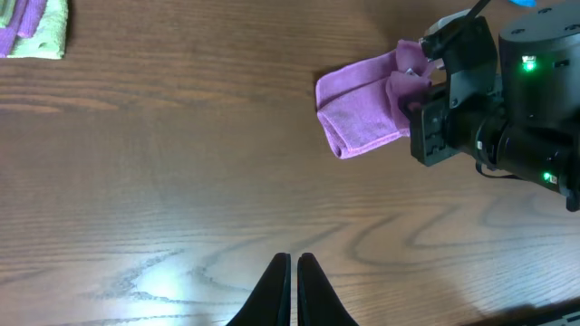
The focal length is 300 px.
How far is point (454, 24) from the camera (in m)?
0.250
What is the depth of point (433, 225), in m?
0.461
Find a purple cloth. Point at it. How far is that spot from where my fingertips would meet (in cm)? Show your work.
Where the fingertips would meet: at (289, 267), depth ≈ 9.5 cm
Purple cloth: at (361, 91), depth ≈ 40.4 cm
Forward = object depth − fingertip depth = 40.4 − 9.5 = 30.9 cm
Right of the fingertips ≈ 9.5 cm
Down from the fingertips ≈ -13.3 cm
Distance = √(forward² + right² + down²) = √(30.9² + 9.5² + (-13.3)²) = 35.0 cm
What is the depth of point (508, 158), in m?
0.219
